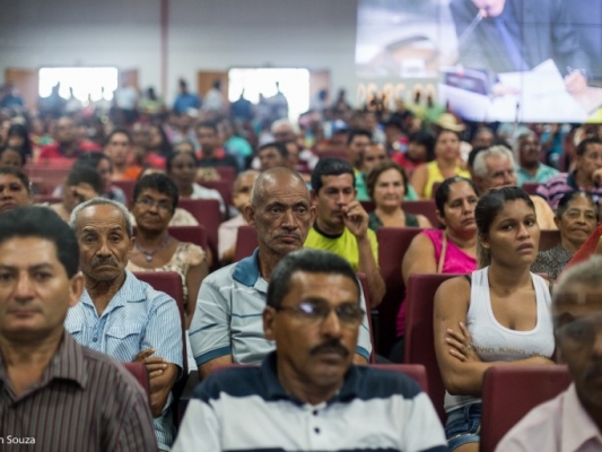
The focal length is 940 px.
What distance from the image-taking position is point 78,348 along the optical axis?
72.5 inches

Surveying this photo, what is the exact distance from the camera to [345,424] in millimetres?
1774

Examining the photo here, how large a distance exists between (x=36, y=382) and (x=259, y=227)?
3.72 ft

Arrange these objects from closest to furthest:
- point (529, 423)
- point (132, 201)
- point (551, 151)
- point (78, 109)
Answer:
point (529, 423) → point (132, 201) → point (551, 151) → point (78, 109)

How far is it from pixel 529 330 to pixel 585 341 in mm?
945

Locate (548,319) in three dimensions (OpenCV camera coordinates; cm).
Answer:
(69, 26, 264)

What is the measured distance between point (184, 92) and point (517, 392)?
1395cm

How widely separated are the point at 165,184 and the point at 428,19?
4.33 meters

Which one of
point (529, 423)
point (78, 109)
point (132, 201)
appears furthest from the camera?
point (78, 109)

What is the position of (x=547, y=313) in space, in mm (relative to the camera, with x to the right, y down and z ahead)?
(693, 246, 2657)

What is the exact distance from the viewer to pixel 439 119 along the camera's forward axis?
8.68 m

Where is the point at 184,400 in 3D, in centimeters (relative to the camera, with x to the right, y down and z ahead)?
(-31, 47, 253)

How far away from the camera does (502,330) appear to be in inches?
103

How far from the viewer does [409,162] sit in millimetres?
8179

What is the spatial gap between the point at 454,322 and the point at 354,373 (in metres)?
0.86

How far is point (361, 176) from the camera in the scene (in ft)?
20.9

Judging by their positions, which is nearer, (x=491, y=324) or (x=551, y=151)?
(x=491, y=324)

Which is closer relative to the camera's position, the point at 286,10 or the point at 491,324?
the point at 491,324

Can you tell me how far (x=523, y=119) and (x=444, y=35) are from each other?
1273mm

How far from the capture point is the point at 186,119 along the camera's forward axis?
1302 cm

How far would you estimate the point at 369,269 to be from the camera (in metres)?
3.61

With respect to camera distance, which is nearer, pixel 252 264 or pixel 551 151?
pixel 252 264

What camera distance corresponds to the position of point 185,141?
23.0ft
